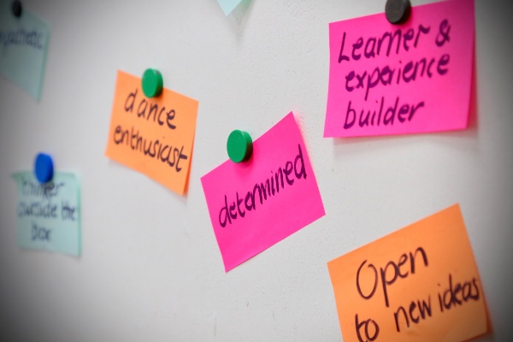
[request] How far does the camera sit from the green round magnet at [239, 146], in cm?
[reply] The distance from the camera to the green round magnet at [239, 146] is 66.1 centimetres.
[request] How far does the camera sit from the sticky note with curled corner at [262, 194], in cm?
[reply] The distance from the camera to the sticky note with curled corner at [262, 194] is 65.5 centimetres.
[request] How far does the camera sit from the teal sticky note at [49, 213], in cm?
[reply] The distance from the camera to the teal sticky note at [49, 213] is 84.3 centimetres.
